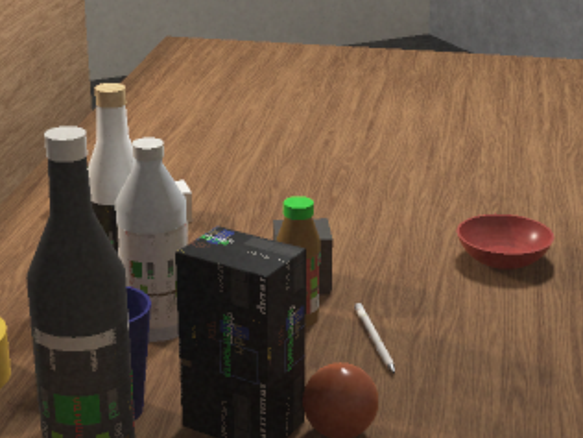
**Report the point-to-point distance between the ball at [340, 401] and the surface at [314, 311]. Measure in feet. Reply in plain English.**
About 0.8ft, straight-line.

**Report the point-to-point distance between the box at [242, 337] and the bowl at [504, 239]. Measure in feet. Reply in plain English.**
About 1.7ft, straight-line.

**Report the point-to-point distance between the surface at [336, 429] and the surface at [183, 189]. Measure in feet. Reply in plain English.**
About 1.7ft, straight-line.

**Report the point-to-point distance between the surface at [146, 219] and the surface at [314, 270]. Measure in feet. Reply in plain English.**
About 0.6ft, straight-line.

**Report the point-to-point distance between the surface at [519, 154] and the surface at [323, 353]. Measure in feet. Reply in plain English.**
About 2.1ft, straight-line.

**For this image, determine the depth of the bowl at [504, 239]. Measure in feet. Reply in plain English.**
It's 4.7ft away.

**Is distance camera to the ball at [340, 401] smaller than 5ft? (Y/N)**
Y

**Taking 6.1ft as the threshold, is the box at [242, 337] beyond it from the camera? (Y/N)**
N

